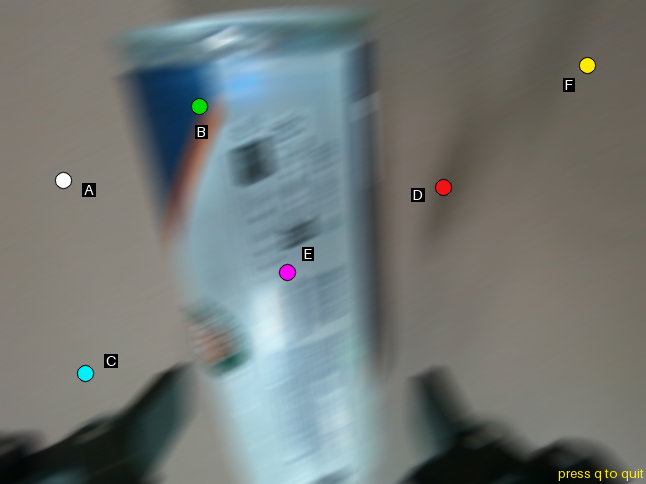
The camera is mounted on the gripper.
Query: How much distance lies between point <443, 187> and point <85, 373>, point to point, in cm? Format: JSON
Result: {"value_cm": 23.1}
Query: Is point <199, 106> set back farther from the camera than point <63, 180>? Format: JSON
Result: {"value": false}
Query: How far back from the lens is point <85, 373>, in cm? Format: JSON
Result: {"value_cm": 23.4}
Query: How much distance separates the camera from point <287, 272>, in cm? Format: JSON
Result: {"value_cm": 11.6}
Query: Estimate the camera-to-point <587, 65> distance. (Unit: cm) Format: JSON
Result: {"value_cm": 15.5}
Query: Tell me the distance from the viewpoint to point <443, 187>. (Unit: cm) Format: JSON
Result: {"value_cm": 17.9}
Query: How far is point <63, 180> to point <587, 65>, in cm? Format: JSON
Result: {"value_cm": 23.0}
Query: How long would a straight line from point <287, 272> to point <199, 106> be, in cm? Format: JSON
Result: {"value_cm": 5.1}
